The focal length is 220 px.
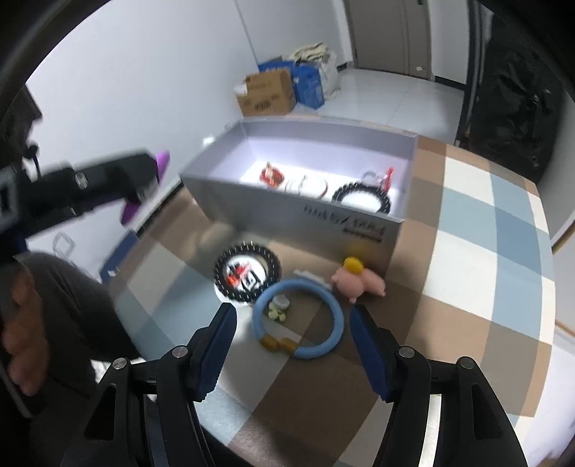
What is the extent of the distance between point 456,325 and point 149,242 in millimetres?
308

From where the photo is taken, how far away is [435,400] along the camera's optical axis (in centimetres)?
9.3

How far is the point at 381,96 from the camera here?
122.3 cm

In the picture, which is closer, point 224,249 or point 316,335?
point 316,335

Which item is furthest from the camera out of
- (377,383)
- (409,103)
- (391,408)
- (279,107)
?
(409,103)

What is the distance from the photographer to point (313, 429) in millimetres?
102

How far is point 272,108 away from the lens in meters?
0.94

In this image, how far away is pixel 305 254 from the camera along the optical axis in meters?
0.17

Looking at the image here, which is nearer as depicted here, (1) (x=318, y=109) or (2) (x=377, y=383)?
(2) (x=377, y=383)

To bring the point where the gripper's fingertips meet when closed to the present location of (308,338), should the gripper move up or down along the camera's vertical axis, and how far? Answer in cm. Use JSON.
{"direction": "down", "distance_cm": 2.2}

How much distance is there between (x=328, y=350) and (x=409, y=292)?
68mm

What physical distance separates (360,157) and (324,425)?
0.695ft

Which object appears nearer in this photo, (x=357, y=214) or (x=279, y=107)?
(x=357, y=214)

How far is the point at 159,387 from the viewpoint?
0.165 feet

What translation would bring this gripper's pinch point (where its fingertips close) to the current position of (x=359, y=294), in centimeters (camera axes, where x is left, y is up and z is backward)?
(-4.1, 0.7, -0.8)

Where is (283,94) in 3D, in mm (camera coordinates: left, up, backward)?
(48, 741, -870)

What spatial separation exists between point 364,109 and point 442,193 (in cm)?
128.5

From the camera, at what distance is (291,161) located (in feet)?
0.75

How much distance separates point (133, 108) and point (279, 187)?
897 millimetres

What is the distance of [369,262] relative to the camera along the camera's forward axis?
140mm

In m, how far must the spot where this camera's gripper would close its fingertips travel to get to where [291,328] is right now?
0.02

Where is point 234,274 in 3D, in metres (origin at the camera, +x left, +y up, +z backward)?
(0.046, -0.020, -0.167)

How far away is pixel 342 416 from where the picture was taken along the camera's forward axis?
103 millimetres

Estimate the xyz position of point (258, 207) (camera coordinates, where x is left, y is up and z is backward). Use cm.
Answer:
(2.5, 3.0, -15.5)

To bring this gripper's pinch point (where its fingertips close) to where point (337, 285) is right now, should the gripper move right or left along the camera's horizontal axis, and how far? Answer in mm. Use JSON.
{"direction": "right", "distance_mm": 27}

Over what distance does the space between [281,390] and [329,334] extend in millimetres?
48

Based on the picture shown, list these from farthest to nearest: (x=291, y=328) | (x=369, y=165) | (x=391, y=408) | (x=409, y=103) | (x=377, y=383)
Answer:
(x=409, y=103) > (x=369, y=165) > (x=291, y=328) > (x=391, y=408) > (x=377, y=383)
